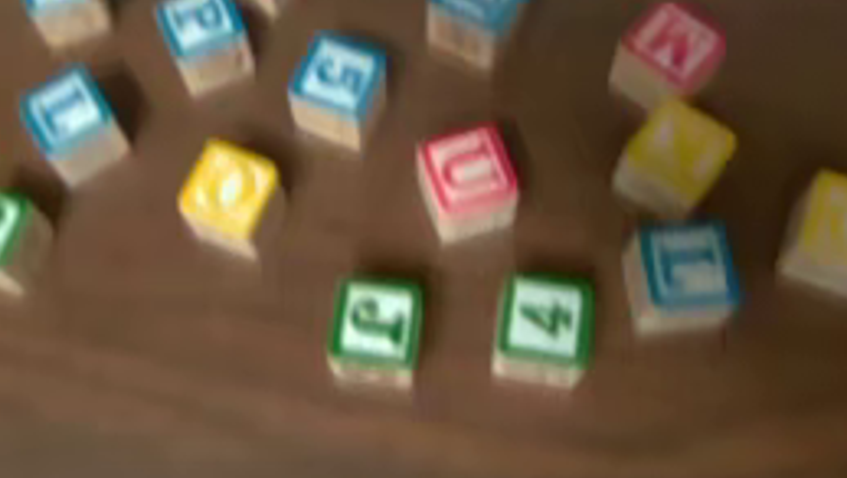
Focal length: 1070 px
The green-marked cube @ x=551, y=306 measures 3.3 centimeters across.
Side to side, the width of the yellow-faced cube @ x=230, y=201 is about 3.6 centimeters.
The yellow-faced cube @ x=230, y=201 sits 39.9 centimeters from the camera.
